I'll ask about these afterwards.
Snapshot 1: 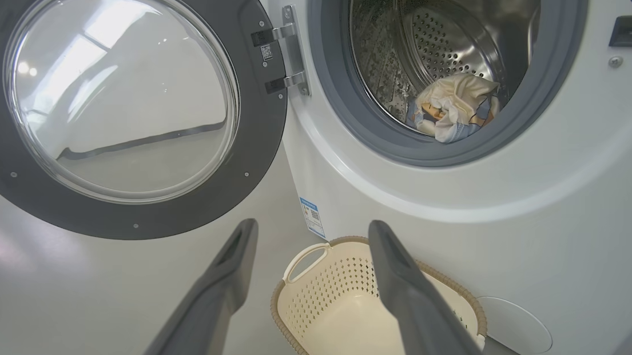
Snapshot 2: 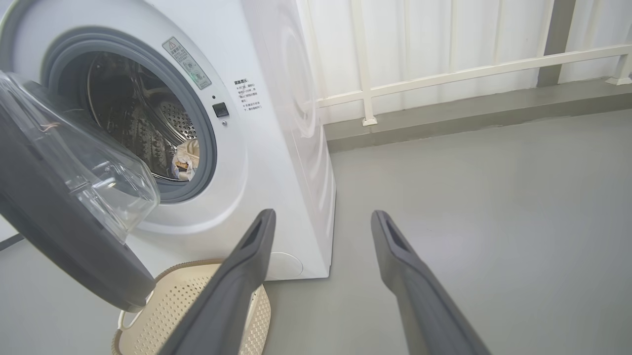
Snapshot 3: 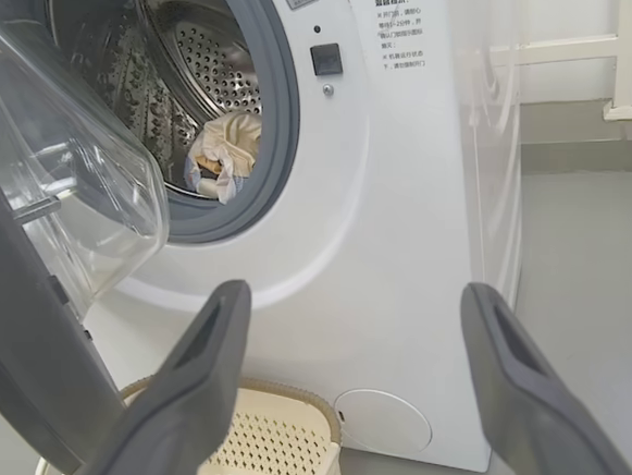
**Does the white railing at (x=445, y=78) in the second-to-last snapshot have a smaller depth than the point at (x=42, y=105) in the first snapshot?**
Nope.

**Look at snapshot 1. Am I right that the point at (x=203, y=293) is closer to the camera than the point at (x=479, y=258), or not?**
Yep.

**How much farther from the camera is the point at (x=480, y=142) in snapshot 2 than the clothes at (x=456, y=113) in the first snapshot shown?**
65.3 cm.

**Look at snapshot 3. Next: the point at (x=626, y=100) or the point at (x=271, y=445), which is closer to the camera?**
The point at (x=271, y=445).

